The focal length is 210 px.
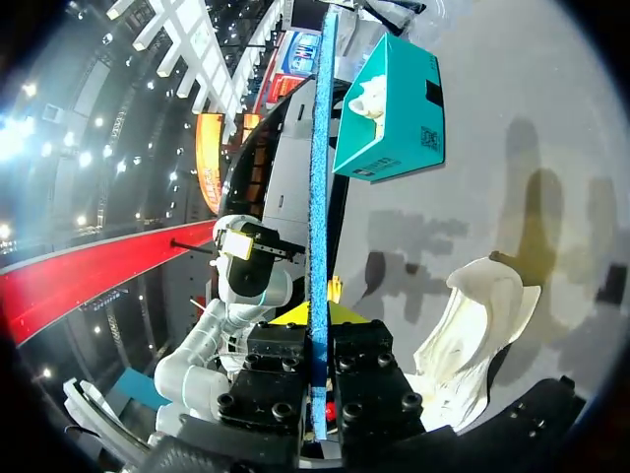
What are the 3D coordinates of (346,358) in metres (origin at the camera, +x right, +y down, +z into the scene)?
(0.011, 0.051, 0.069)

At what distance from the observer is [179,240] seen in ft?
18.86

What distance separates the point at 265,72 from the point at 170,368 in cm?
817.1

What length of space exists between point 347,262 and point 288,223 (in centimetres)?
187.3

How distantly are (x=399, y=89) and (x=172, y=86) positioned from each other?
6801 mm

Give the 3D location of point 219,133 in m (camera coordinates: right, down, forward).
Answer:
(-3.128, -2.900, 5.500)

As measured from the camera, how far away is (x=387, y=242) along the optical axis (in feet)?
1.74

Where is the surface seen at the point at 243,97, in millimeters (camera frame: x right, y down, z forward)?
(-2616, -4467, 5852)

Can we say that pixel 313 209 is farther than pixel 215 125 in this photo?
No

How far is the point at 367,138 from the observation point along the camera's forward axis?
0.68m

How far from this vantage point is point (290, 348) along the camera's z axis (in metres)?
0.07

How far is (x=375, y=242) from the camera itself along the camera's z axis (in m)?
0.60

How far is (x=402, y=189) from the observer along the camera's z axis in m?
0.49

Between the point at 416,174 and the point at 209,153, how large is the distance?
21.689ft

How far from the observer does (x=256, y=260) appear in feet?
1.00

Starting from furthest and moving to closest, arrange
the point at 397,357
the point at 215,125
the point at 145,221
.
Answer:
the point at 215,125 → the point at 145,221 → the point at 397,357

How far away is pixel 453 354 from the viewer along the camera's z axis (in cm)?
19.5

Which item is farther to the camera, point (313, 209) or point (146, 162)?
point (146, 162)

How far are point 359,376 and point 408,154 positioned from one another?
380mm

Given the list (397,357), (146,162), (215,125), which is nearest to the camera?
(397,357)

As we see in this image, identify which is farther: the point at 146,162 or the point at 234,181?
the point at 146,162

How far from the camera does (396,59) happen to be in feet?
0.99

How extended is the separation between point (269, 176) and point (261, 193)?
238 mm
